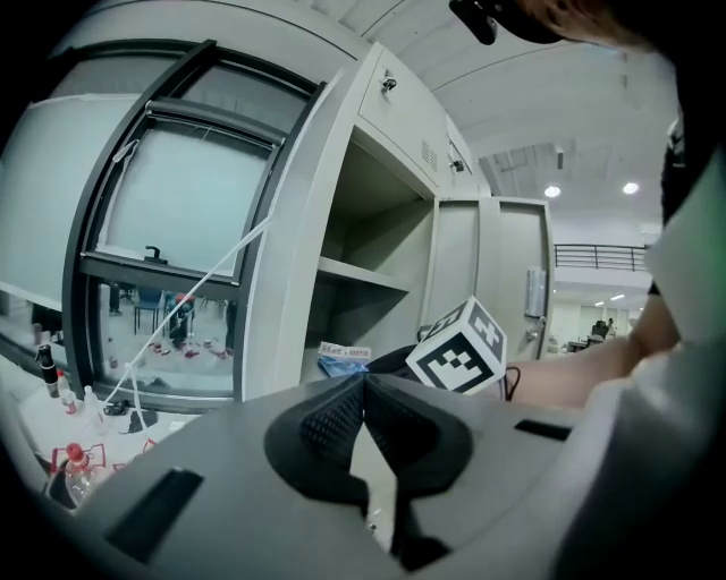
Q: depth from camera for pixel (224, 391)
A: 745 mm
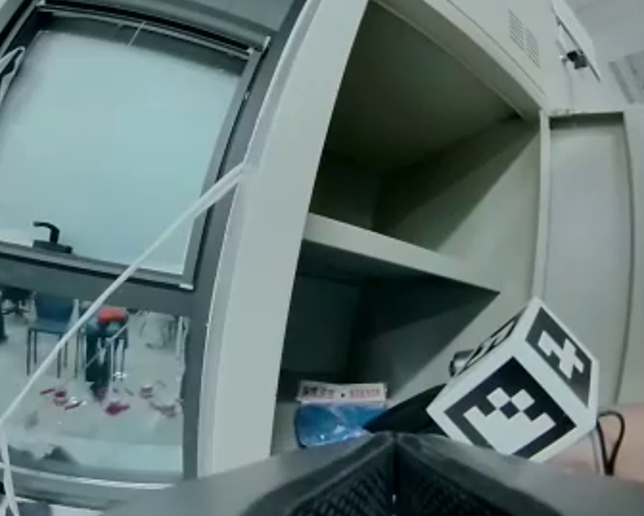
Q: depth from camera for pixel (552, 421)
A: 94 mm
